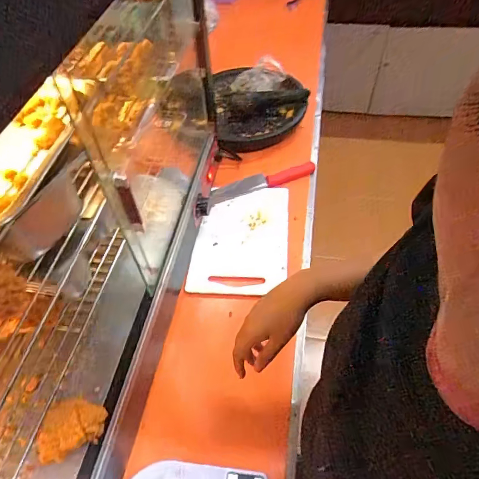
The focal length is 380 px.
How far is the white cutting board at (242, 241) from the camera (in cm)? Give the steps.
Endpoints: (259, 189), (258, 296)
Actual size ~ 24.5 cm
Size in the image = sqrt((259 - 258)**2 + (296 - 189)**2) = 107 px
Distance = focal length * actual size / size in the image = 380 * 24.5 / 107 = 87.0 cm
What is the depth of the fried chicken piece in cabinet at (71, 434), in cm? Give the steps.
Endpoints: (35, 447), (105, 408)
Actual size ~ 10.7 cm
Size in the image = sqrt((105 - 35)**2 + (447 - 408)**2) = 80 px
Distance = focal length * actual size / size in the image = 380 * 10.7 / 80 = 50.8 cm
